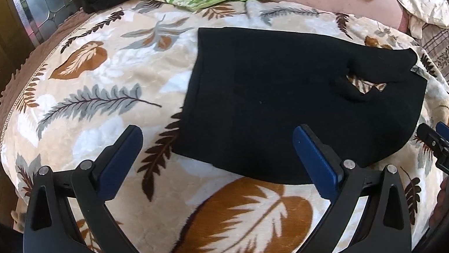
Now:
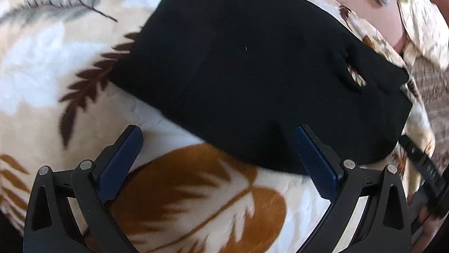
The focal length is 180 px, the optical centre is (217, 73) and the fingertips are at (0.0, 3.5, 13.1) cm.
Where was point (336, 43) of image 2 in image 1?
[337, 66]
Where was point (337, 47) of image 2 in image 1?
[338, 70]
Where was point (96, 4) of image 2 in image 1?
[139, 95]
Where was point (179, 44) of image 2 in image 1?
[213, 114]
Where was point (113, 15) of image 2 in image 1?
[156, 102]
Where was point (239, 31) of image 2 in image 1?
[253, 89]
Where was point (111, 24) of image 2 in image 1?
[157, 110]
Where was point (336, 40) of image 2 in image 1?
[336, 61]
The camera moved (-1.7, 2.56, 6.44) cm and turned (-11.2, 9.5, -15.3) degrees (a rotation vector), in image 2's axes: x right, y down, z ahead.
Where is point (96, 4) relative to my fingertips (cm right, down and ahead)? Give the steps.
In image 1: (139, 95)
Lens distortion: too large to triangulate
Estimated depth ≈ 15.2 cm
Right of the camera ≈ -13.1 cm
Down from the camera ≈ -7.5 cm
Offset = (right, down, depth) - fingertips = (-13.1, -7.5, 15.2) - (0.0, 3.5, 13.1) = (-13.1, -11.0, 2.1) cm
Between the fingers? no
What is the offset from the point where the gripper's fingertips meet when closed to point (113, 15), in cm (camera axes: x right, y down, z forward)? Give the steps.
In image 1: (156, 102)
Lens distortion: too large to triangulate
Estimated depth ≈ 15.2 cm
Right of the camera ≈ -10.5 cm
Down from the camera ≈ -5.8 cm
Offset = (right, down, depth) - fingertips = (-10.5, -5.8, 15.2) - (0.0, 3.5, 13.1) = (-10.5, -9.3, 2.1) cm
Between the fingers? no
